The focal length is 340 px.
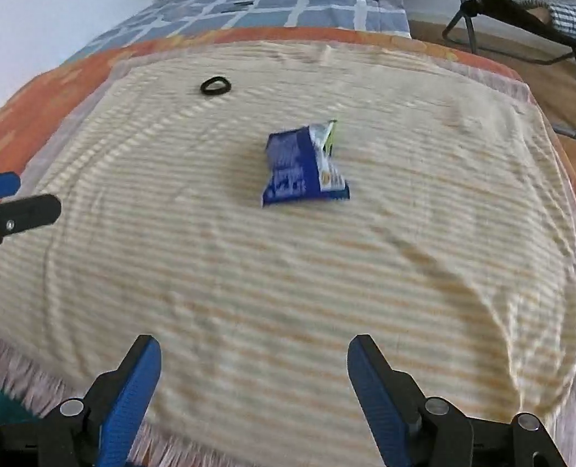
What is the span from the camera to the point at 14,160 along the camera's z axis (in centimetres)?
38.4

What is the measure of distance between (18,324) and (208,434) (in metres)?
0.188

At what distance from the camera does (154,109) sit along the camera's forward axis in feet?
1.166

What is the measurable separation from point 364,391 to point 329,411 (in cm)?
8.7

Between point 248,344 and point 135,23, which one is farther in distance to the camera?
point 135,23

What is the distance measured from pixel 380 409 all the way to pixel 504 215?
8.80 inches

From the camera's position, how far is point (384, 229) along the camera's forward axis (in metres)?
0.230

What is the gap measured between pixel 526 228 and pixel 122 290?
31.4cm

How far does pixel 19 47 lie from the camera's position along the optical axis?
0.615 metres

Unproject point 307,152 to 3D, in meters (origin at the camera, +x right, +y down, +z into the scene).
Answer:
(0.015, -0.061, 0.250)

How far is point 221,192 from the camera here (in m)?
0.262

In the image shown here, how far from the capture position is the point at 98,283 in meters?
0.222

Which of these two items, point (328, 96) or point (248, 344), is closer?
point (248, 344)

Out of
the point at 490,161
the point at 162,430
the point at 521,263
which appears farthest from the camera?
the point at 490,161

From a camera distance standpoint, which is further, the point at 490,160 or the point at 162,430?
the point at 490,160

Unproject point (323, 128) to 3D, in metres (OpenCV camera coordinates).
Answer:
(0.030, -0.085, 0.266)

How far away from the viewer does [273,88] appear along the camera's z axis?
0.353 metres

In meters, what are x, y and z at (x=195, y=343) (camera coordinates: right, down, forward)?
(-0.056, 0.067, 0.192)

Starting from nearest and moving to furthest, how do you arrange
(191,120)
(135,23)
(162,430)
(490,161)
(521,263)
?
(162,430) < (521,263) < (490,161) < (191,120) < (135,23)

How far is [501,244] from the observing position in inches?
8.57

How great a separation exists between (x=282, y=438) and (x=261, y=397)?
0.026m

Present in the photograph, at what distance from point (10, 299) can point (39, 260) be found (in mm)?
47

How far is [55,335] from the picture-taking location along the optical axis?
0.197 m
